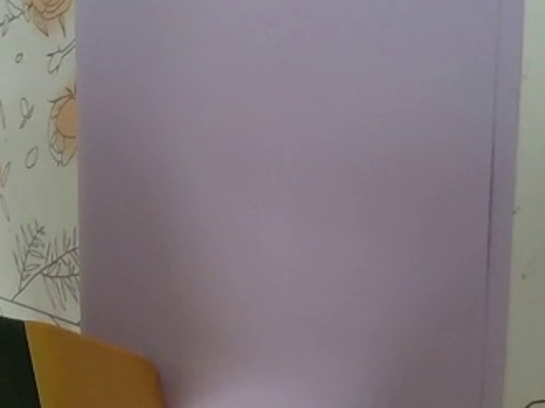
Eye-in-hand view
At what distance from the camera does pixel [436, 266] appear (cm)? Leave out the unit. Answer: 9.1
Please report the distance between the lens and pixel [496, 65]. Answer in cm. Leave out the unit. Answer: 8.5
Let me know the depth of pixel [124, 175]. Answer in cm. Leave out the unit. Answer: 14.6
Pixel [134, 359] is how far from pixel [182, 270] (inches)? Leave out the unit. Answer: 0.8
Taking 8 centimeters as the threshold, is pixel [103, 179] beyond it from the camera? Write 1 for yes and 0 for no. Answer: 1
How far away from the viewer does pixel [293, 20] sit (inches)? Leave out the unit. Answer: 4.3
